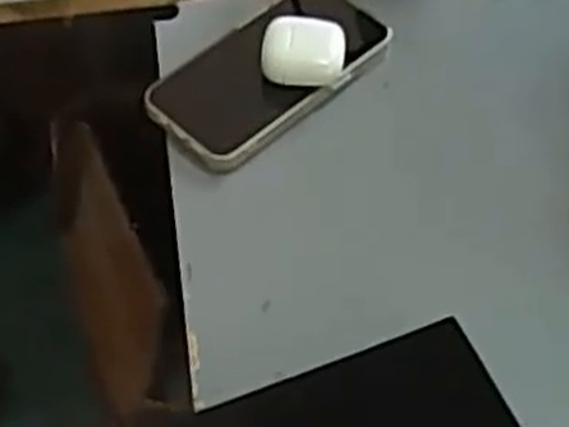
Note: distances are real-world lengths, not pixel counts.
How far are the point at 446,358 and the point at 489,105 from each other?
215 mm

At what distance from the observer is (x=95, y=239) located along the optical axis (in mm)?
1075

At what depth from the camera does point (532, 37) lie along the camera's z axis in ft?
2.16

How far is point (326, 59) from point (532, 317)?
19.2 centimetres

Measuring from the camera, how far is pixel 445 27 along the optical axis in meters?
0.66

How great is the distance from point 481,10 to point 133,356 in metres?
0.45

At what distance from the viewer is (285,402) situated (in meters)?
0.45

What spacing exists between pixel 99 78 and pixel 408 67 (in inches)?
21.71

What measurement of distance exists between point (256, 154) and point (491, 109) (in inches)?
5.82

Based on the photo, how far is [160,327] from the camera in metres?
0.90

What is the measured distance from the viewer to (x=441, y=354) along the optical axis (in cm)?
46.5

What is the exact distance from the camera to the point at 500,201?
1.947 ft

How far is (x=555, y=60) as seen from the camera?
64.5 cm

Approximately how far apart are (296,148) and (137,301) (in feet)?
1.18

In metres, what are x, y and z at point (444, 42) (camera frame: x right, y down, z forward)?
(0.101, -0.107, 0.652)

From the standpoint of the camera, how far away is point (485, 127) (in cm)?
61.5

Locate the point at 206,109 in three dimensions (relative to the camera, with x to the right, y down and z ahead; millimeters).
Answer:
(-45, -60, 593)

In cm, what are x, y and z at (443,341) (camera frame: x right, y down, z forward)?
(7.5, 6.1, 47.0)
